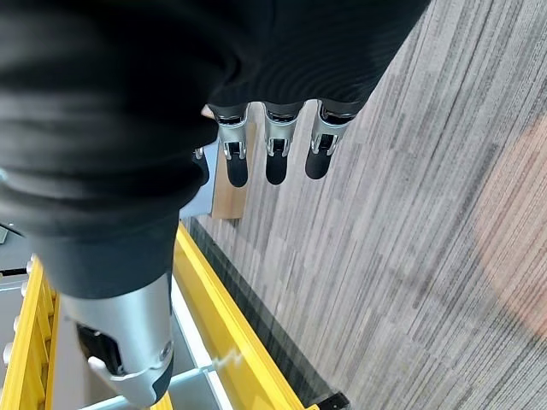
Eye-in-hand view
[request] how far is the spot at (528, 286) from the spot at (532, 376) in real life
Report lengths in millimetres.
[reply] roughly 143 mm
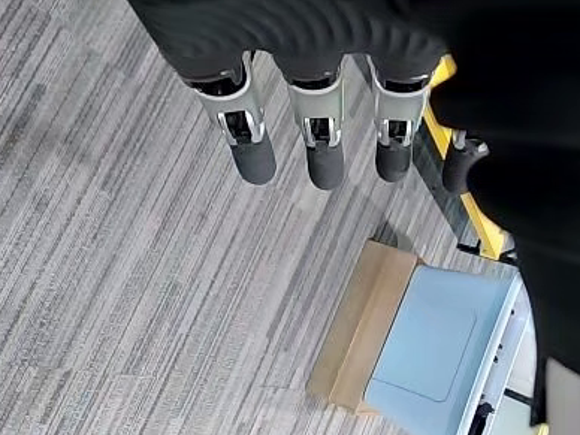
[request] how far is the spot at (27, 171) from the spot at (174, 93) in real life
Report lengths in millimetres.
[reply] roughly 183 mm
